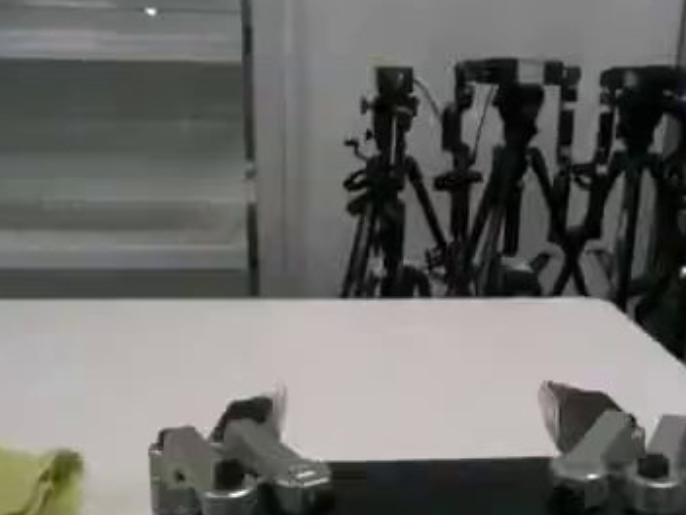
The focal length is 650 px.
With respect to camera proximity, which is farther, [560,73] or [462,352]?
[560,73]

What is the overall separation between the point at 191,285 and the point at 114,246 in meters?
0.37

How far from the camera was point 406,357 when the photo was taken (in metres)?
0.59

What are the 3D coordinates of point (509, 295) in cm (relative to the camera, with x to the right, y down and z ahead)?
(36.1, 8.2, 136.5)

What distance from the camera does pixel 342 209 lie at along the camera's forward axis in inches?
68.37

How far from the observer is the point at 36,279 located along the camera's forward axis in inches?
61.56

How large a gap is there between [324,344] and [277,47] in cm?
97.7

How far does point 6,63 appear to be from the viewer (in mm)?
1494

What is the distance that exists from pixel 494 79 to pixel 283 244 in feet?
2.20

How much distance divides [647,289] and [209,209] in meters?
0.96

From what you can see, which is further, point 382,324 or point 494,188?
point 494,188

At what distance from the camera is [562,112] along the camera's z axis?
140.3 cm

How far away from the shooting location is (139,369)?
57.9 cm

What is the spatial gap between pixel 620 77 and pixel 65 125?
4.053ft

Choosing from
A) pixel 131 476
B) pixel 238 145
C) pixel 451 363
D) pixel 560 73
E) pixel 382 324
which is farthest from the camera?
pixel 238 145

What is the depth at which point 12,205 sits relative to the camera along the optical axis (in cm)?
152.7

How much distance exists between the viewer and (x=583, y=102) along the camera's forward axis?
165.4 centimetres

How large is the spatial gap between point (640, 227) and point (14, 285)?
4.650 feet

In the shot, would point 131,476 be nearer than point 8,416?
Yes

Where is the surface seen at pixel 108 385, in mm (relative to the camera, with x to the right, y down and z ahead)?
(-192, 106, 551)

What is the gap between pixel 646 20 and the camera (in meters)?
1.66

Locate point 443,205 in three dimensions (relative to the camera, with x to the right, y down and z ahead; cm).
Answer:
(24.0, -12.1, 151.8)

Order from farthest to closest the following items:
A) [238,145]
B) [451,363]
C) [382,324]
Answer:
1. [238,145]
2. [382,324]
3. [451,363]
